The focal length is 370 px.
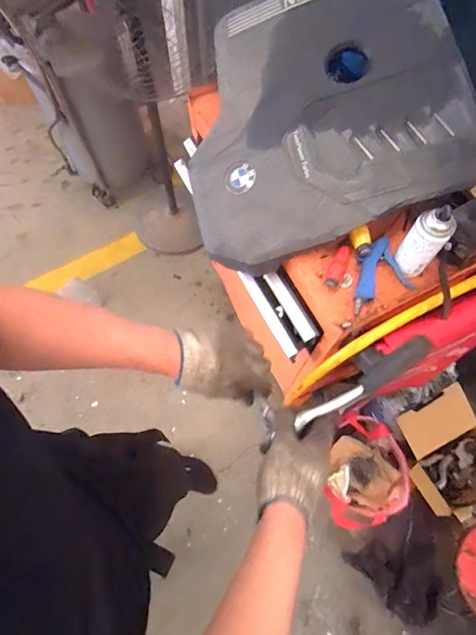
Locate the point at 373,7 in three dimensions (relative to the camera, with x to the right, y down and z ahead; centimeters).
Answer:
(26.3, -60.2, 70.5)

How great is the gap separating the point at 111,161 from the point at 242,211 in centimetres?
156.3

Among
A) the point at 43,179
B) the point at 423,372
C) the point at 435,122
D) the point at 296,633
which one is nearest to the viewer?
the point at 435,122

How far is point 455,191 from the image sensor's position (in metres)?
0.66

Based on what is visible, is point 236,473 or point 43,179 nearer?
point 236,473

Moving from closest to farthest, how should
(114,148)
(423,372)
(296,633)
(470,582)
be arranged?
(423,372)
(470,582)
(296,633)
(114,148)

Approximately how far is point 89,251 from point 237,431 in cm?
128.7

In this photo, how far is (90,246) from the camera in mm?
2088

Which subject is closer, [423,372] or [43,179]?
[423,372]

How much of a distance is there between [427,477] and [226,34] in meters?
1.49

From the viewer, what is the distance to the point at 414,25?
2.298ft

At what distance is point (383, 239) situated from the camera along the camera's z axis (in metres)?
0.71

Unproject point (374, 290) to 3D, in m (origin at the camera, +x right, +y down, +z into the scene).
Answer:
(0.252, -0.049, 0.679)

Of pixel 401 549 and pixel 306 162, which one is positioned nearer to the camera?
pixel 306 162

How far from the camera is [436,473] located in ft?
4.61

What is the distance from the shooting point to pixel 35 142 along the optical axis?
238.6 centimetres

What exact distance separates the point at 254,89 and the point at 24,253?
1.86 meters

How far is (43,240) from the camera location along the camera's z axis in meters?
2.14

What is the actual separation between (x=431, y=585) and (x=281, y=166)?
159.0cm

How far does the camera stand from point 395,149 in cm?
67.7

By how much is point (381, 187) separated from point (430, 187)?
84 millimetres

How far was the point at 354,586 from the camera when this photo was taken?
1.43m

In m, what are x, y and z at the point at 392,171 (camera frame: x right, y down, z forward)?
(0.285, -0.269, 0.673)
